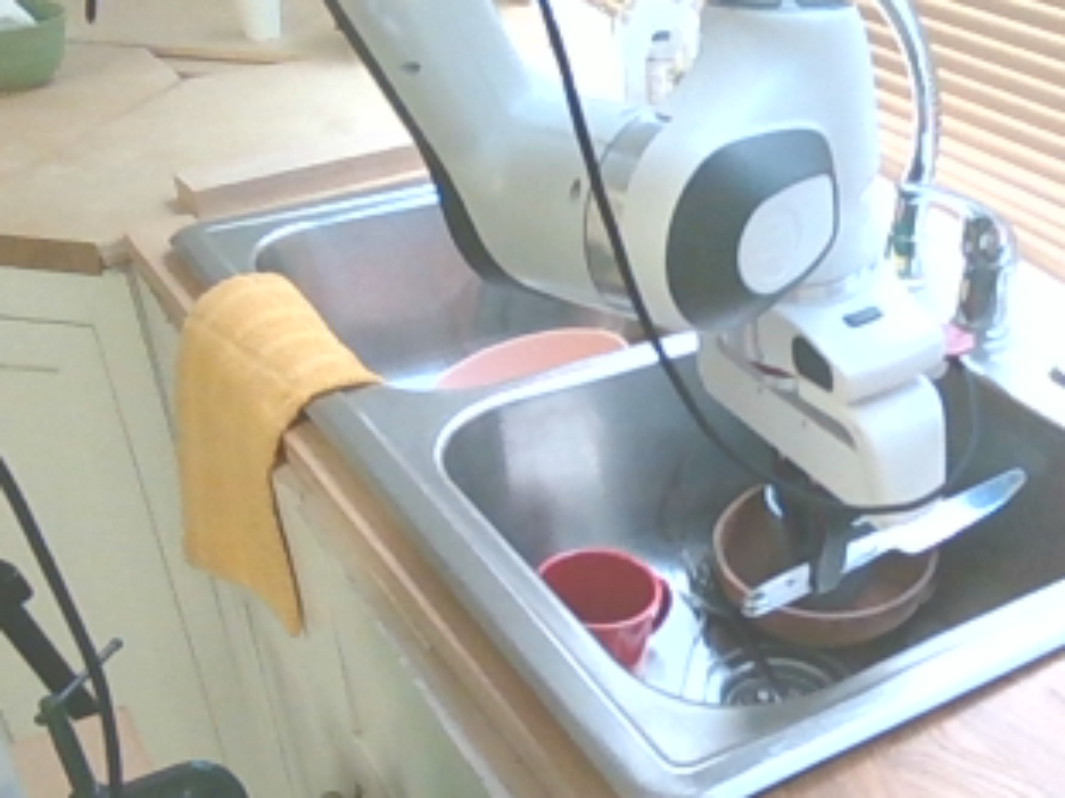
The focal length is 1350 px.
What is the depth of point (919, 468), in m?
0.688
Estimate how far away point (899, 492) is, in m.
0.689
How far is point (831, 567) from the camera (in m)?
0.818
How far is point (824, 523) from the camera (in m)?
0.786
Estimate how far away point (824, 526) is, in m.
0.788
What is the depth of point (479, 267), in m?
0.656
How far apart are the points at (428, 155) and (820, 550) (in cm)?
32.2
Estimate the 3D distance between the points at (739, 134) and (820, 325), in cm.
11.9
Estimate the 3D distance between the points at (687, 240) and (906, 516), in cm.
20.3
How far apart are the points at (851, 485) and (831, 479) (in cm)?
2.1
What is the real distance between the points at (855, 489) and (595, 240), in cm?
20.1
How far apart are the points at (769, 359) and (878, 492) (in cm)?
8.8
